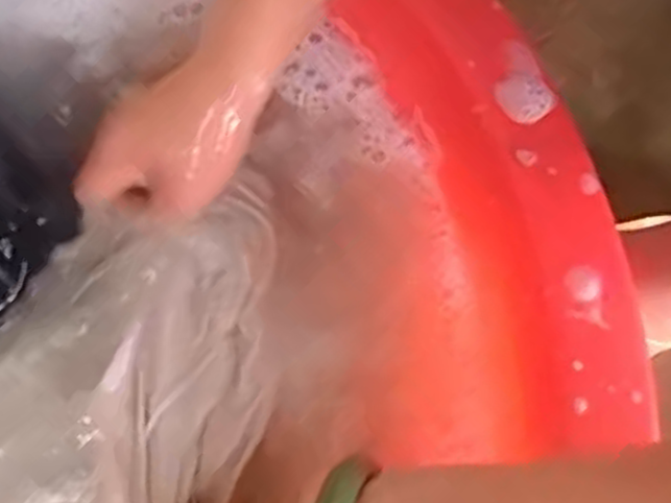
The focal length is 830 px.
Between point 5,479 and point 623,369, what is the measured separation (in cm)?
26.3

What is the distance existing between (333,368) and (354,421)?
26mm

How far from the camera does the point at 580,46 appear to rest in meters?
0.598

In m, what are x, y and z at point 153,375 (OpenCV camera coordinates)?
(-0.087, 0.058, 0.385)

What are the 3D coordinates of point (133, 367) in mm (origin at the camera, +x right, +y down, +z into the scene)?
(-97, 55, 385)

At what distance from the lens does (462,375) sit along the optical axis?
401 mm

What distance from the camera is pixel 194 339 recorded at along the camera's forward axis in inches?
15.32

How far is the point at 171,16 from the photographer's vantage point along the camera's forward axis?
43.8cm

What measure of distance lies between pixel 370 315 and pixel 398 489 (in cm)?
10.7

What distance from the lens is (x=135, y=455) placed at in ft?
1.249

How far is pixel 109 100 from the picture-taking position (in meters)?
0.424

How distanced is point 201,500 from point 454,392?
12.8 cm

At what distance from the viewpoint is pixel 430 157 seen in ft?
1.402

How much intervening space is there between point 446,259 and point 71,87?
0.212 metres

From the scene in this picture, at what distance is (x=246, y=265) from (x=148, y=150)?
7.2 centimetres

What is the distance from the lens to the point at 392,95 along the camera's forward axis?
42.8 centimetres

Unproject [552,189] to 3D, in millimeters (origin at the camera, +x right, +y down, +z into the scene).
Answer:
(92, -27, 374)

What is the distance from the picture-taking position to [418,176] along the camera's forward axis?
0.430 metres
